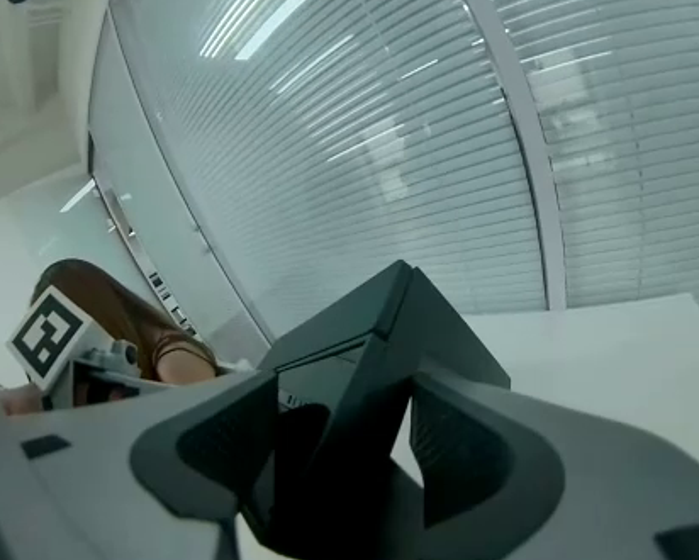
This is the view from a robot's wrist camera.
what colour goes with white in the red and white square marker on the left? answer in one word black
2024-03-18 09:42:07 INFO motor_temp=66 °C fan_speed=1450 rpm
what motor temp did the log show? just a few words 66 °C
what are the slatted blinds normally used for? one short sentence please they're used to block light and give privacy.
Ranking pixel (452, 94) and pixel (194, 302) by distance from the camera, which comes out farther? pixel (194, 302)
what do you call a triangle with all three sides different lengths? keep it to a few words a scalene triangle
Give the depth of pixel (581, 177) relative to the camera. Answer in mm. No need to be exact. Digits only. 305
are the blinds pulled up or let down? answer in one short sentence the blinds are let down.
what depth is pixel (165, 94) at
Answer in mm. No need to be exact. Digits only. 654
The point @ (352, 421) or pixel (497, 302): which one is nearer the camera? point @ (352, 421)
